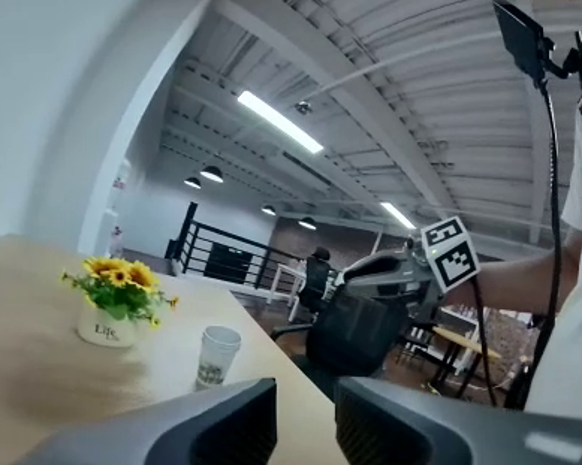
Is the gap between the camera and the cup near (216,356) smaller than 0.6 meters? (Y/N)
Y
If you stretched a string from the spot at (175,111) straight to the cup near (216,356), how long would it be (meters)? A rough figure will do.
Approximately 4.22 meters
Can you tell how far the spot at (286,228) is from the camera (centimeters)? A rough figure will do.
Approximately 473 centimeters
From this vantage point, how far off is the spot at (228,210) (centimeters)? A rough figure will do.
Approximately 425 centimeters
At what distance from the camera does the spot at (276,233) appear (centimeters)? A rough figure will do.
Approximately 467 centimeters
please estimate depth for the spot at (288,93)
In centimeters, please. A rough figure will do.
Approximately 249 centimeters
